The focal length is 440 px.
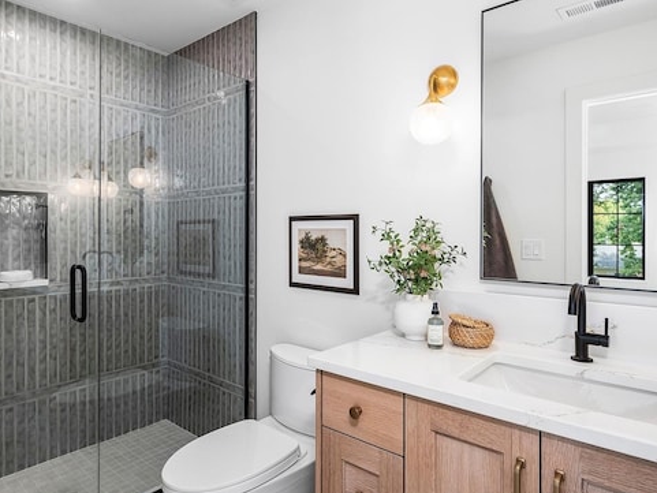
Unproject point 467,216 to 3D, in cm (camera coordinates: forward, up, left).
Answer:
(165, 11, -51)

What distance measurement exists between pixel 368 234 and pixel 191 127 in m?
1.07

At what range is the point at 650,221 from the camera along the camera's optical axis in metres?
1.32

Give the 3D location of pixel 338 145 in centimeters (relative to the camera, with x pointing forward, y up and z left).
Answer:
(201, 46, -4)

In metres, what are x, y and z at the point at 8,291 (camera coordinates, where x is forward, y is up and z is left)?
(1.92, -0.20, 1.41)

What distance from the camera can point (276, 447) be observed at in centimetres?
168

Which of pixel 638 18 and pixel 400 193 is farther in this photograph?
pixel 400 193

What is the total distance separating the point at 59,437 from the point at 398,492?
168 cm

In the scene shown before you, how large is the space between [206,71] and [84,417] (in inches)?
71.6

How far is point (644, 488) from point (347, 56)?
1.79m

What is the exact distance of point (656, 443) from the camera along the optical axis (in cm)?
83

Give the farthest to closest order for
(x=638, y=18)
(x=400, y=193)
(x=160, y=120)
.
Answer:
(x=160, y=120) > (x=400, y=193) > (x=638, y=18)

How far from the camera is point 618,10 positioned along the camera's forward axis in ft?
4.48

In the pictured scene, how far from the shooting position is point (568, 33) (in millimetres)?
1458

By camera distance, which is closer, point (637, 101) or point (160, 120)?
point (637, 101)

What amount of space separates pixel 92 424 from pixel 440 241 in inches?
70.9

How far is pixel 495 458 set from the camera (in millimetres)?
1027

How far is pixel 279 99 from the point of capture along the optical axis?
7.37 ft

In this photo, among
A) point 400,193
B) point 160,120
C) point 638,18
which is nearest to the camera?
point 638,18

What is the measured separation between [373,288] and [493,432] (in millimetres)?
931

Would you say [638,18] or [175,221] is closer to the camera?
[638,18]

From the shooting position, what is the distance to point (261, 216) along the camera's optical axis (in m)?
2.37

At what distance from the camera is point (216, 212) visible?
7.56 ft
